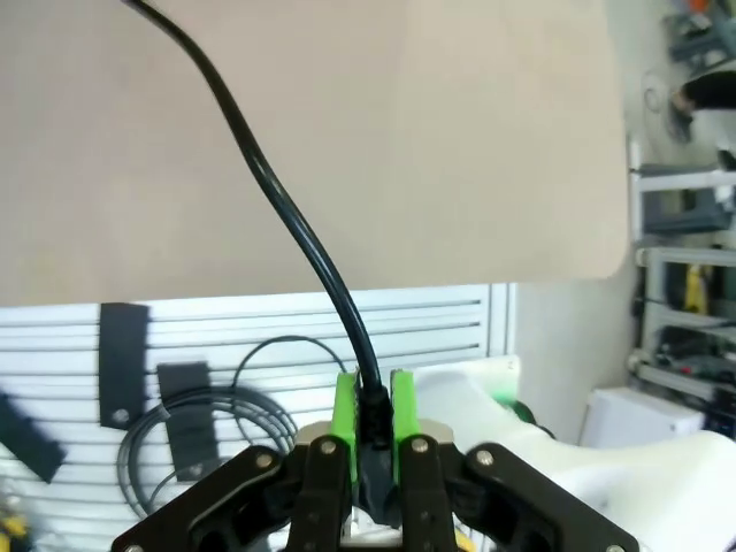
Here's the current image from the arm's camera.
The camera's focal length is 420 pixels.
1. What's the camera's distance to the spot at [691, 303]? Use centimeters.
149.0 cm
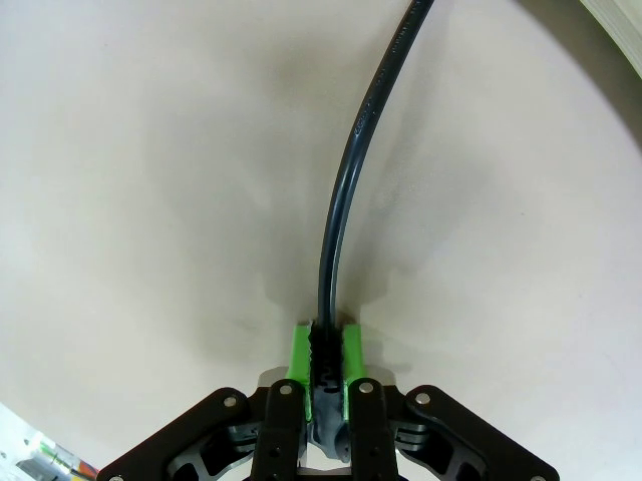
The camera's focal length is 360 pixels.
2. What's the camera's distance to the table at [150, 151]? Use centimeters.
12.6 cm
